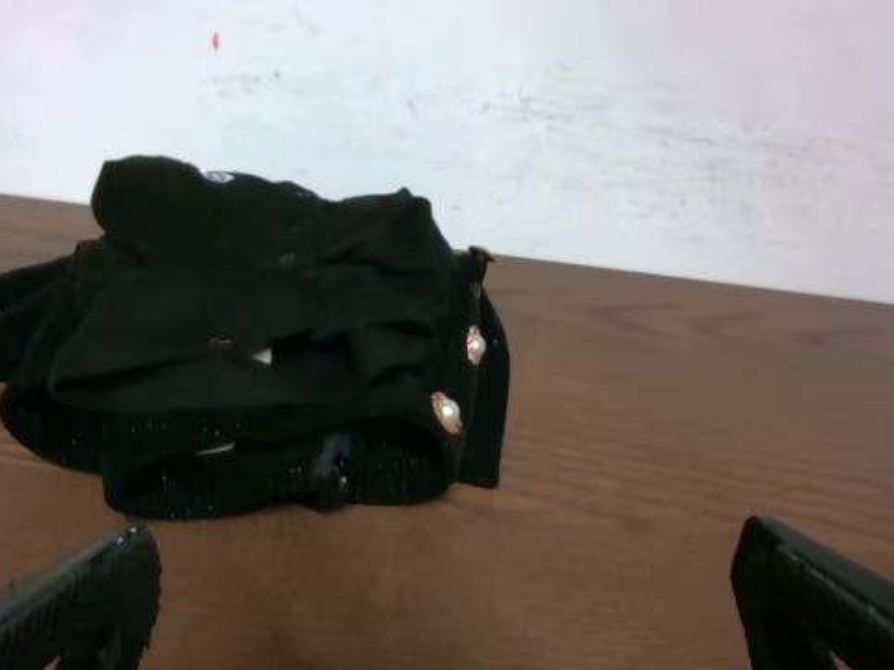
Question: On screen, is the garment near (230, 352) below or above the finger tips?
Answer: above

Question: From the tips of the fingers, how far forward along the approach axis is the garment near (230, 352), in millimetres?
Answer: ~195 mm

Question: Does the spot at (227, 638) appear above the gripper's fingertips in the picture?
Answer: no

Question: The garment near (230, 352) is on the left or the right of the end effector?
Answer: left

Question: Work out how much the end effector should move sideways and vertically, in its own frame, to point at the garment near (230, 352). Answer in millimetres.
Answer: left: 102 mm, then down: 67 mm

